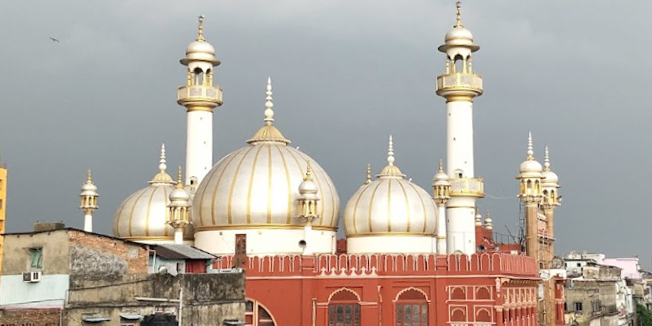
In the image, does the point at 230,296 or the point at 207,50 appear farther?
the point at 207,50

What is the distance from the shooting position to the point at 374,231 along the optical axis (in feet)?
126

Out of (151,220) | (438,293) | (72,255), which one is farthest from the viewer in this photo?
(151,220)

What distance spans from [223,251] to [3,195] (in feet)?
27.6

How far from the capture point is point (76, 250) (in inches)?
979

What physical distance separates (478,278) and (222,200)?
1027cm

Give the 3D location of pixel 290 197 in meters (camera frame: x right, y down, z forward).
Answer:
(-1.39, 1.33, 38.06)

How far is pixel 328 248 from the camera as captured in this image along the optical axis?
39312 millimetres

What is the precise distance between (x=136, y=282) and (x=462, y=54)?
21930mm

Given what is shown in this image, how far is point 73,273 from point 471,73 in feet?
75.3

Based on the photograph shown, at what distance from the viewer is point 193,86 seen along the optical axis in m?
45.6

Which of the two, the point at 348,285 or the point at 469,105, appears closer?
the point at 348,285

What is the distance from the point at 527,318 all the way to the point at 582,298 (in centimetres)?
2041

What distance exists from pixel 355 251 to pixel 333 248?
4.03 feet

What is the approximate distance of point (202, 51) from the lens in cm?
4622

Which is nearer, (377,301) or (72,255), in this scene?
(72,255)

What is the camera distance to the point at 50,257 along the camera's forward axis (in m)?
25.0

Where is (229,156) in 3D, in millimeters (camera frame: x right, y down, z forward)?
(-3928, -259, 40000)

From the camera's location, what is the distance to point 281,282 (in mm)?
35500

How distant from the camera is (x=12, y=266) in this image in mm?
25438

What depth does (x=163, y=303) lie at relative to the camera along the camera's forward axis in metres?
25.7

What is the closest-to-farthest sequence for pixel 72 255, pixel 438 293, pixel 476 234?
pixel 72 255 → pixel 438 293 → pixel 476 234

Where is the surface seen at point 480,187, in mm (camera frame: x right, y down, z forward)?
(6496, 1041, 41438)
